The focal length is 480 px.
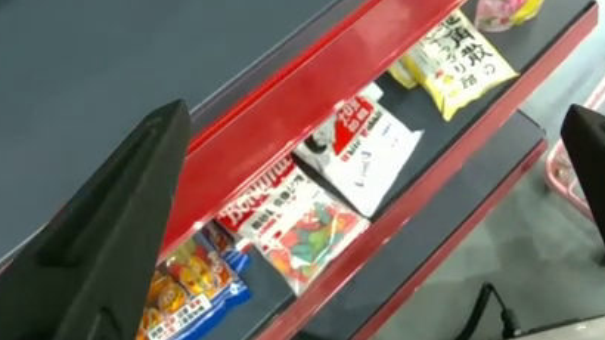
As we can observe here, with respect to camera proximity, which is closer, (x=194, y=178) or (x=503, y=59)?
(x=194, y=178)

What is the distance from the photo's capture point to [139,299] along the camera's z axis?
102mm

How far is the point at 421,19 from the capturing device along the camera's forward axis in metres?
0.259

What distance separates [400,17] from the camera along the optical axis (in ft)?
0.820

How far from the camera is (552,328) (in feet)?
3.052

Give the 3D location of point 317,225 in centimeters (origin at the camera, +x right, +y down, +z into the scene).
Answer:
(2.1, 6.9, 60.7)

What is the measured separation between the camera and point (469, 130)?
0.652m

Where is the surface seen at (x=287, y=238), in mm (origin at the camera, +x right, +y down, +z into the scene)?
(-18, 85, 603)

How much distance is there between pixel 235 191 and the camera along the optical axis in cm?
24.9

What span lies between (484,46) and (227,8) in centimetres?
52.8

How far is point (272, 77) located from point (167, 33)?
0.063m

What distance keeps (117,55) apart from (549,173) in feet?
3.197

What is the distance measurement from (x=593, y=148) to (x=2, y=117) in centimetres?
25.7

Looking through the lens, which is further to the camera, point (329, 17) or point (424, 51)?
point (424, 51)

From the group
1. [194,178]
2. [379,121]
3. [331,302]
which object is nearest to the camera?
[194,178]

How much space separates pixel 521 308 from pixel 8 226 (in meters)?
1.047

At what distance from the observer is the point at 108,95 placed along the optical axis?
240 millimetres

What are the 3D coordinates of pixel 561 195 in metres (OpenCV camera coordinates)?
(0.559, 0.057, 0.994)

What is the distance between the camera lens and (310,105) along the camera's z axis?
0.812 ft

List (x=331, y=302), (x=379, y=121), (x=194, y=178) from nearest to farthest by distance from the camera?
(x=194, y=178) → (x=379, y=121) → (x=331, y=302)

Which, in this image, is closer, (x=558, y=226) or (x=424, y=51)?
(x=424, y=51)

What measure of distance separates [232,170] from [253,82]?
0.045 m

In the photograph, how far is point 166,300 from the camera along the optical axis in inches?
22.99
